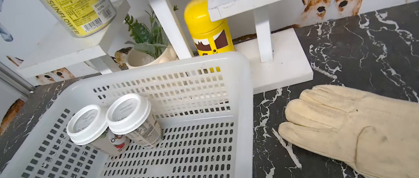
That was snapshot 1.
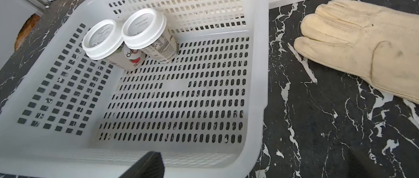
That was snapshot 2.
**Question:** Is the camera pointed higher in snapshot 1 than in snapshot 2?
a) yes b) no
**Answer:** a

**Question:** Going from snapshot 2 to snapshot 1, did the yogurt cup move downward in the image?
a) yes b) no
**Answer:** a

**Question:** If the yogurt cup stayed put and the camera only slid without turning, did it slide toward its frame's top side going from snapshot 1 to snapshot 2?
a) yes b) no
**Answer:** b

